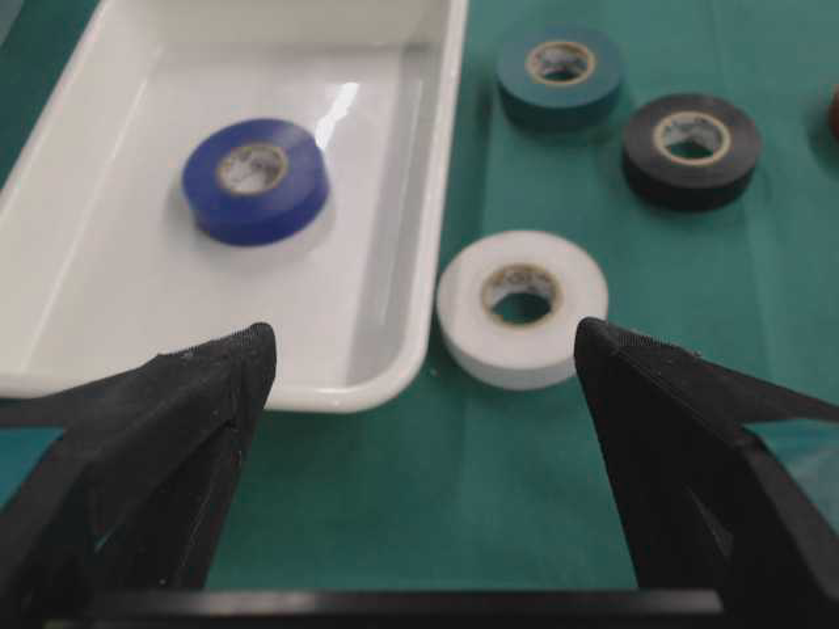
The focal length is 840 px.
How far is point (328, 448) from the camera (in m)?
0.363
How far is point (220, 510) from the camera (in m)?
0.138
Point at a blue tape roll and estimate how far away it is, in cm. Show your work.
Position in the image: (254, 177)
Endpoints: (193, 208), (322, 156)
Apparent size = sqrt((322 - 193)**2 + (208 - 156)**2) = 139 px
True size ~ 7.1 cm
Distance = focal length * true size / apparent size = 840 * 7.1 / 139 = 42.9 cm
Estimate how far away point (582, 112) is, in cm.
44.4
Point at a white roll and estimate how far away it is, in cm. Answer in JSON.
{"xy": [526, 357], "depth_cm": 35.6}
